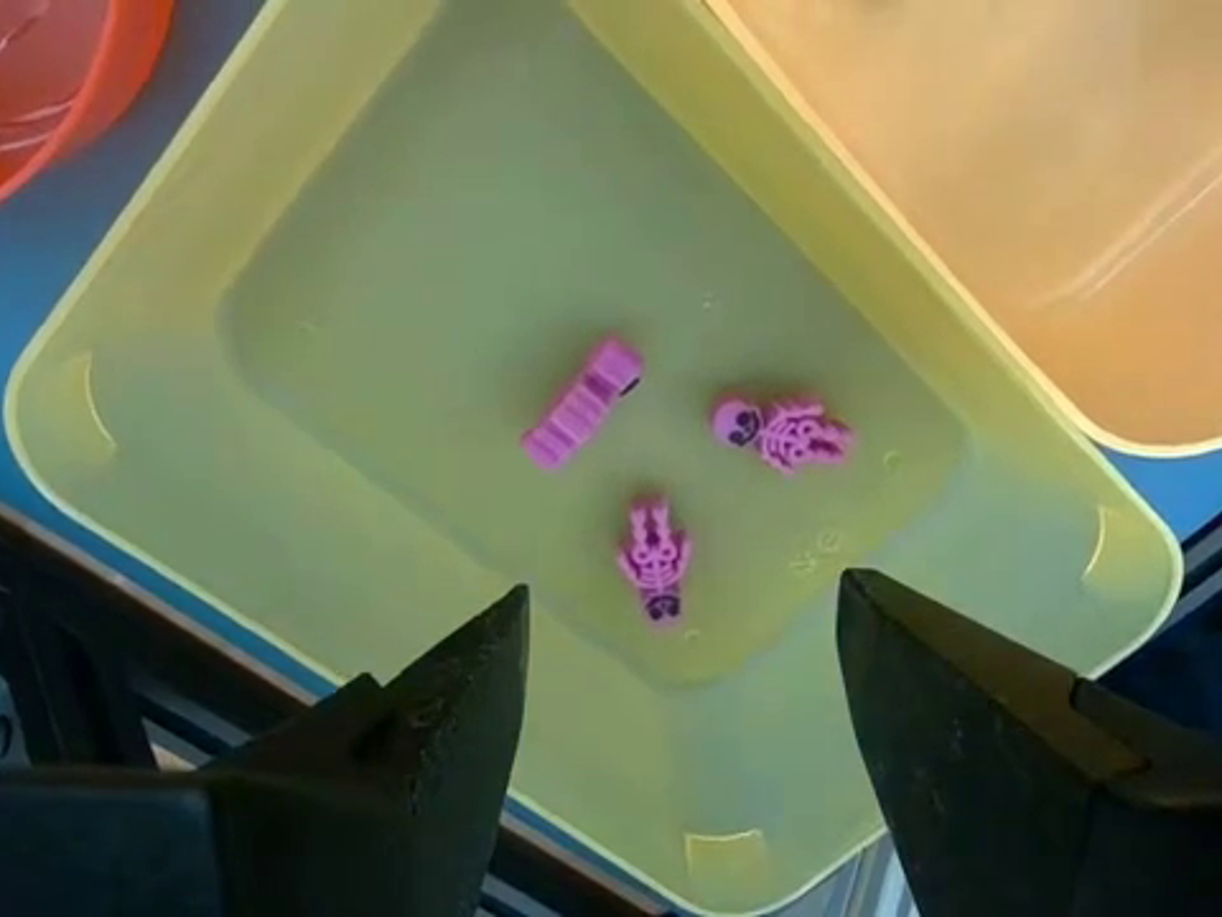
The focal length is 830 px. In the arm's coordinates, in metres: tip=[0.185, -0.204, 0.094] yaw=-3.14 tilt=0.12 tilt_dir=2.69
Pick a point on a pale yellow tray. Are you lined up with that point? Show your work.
Pale yellow tray: at (148, 332)
Where the gripper would land: (592, 403)
Error right in the image ≈ -0.089 m
Error up in the image ≈ 0.021 m
Image right, in the arm's axes = (cos(yaw), sin(yaw)) = (cos(-3.14), sin(-3.14)) = (-1.000, -0.002)
Image up, in the arm's axes = (-sin(yaw), cos(yaw)) = (0.002, -1.000)
Move = error right × image right + error up × image up = -0.089 × (-1.000, -0.002) + 0.021 × (0.002, -1.000) = (0.089, -0.021) m
Goal = tip + move = (0.185, -0.204) + (0.089, -0.021) = (0.274, -0.225) m
Length of the move = √(0.089² + (-0.021)²) = 0.091 m
Lined up (within 0.02 m)? 0.091 ≥ 0.02, so no
